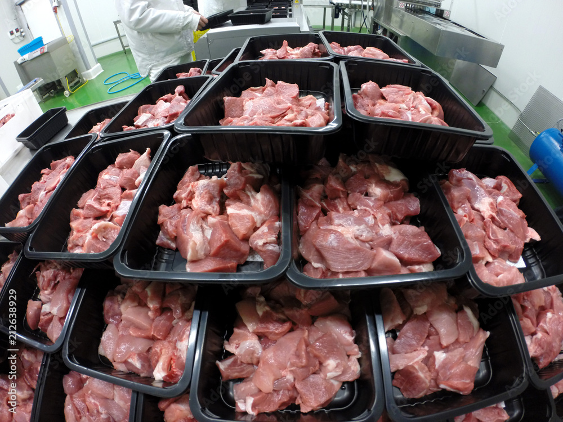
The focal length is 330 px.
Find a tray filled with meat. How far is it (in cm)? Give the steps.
Position in the image: (371, 225)
Edge pixels: (292, 208), (468, 247)
Size in pixels = sqrt((468 - 292)^2 + (247 - 208)^2) = 180 px
Actual size ≈ 19.7 cm
Distance from the camera = focal length * actual size / size in pixels = 330 * 19.7 / 180 = 36.1 cm
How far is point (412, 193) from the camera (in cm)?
40.7
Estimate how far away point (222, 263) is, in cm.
33.9
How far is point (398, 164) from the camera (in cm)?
42.6
